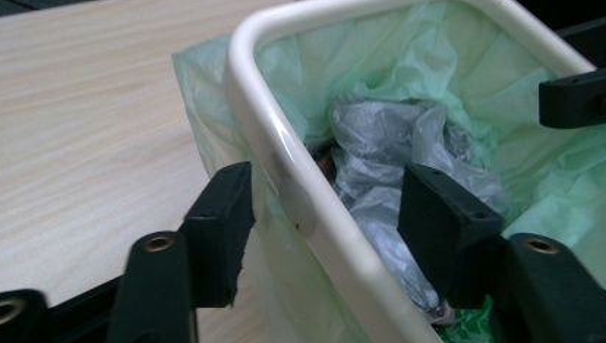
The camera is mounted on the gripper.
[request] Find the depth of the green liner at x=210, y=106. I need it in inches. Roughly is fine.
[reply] I'd estimate 5 in.
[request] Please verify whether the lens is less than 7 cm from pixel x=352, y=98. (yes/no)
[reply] no
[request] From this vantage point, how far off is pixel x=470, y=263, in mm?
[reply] Around 73 mm.
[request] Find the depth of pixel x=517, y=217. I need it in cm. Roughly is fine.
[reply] About 16 cm from the camera.
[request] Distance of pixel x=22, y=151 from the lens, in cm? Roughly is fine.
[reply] About 22 cm from the camera.
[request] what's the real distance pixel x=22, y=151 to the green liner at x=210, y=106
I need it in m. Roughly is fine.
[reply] Looks like 0.18 m.
